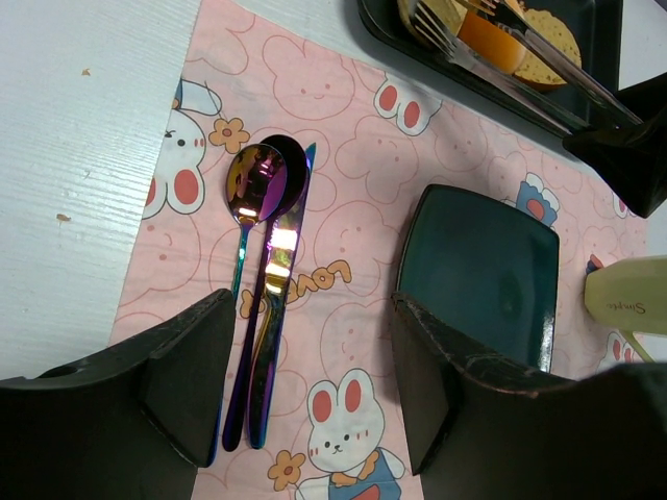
The depth of the spoon at [253, 182] is 256 mm.
Looking through the camera, the teal plate at [479, 271] is about 353 mm away.
The distance from the camera to the surface at [256, 23] is 295 mm.
The 3D distance between the spoon at [253, 182] and the teal plate at [479, 271] comes to 211 mm.
In this photo, of the surface at [302, 458] and the surface at [425, 450], the more distant one is the surface at [302, 458].
From the viewpoint of this photo, the surface at [436, 177] is 359 mm away.
The distance from the camera to the surface at [337, 140] minus the distance to the surface at [85, 202] comes out to 78 mm.
Measured from the camera, the surface at [272, 158] is 256 mm away.
